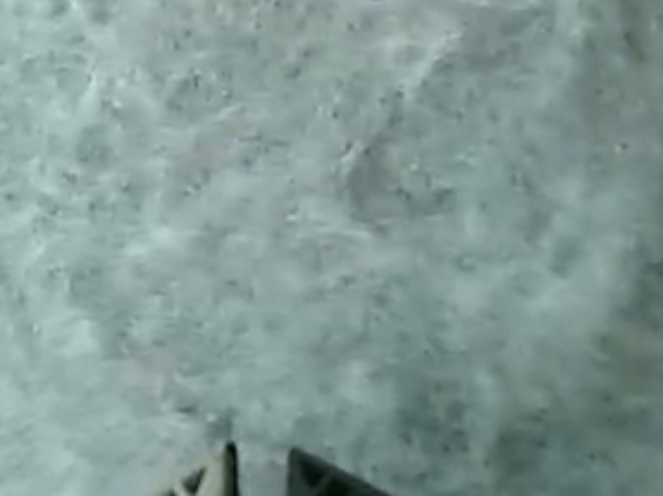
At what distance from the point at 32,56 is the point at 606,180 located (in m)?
0.09

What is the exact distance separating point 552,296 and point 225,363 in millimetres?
49

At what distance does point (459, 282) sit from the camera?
0.15 metres

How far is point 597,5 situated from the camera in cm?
15.8

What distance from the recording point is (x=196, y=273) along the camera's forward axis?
0.16 metres

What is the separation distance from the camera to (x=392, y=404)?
0.499ft

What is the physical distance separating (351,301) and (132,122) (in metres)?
0.05

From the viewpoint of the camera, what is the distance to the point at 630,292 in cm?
14.8

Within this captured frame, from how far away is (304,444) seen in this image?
15.3 centimetres

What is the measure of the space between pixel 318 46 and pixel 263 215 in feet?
0.09

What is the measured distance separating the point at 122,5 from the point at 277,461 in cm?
7.8

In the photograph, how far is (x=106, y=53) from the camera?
175mm

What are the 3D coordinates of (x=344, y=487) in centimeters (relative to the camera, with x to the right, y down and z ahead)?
(0.2, 2.8, 12.5)

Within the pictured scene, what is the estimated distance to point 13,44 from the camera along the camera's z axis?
179 mm

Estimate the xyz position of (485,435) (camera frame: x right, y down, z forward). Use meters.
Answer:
(0.021, 0.026, 0.148)

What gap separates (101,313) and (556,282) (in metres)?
0.07

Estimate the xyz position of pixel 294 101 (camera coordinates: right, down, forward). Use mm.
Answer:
(-6, -22, 166)

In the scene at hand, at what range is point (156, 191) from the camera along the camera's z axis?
168mm
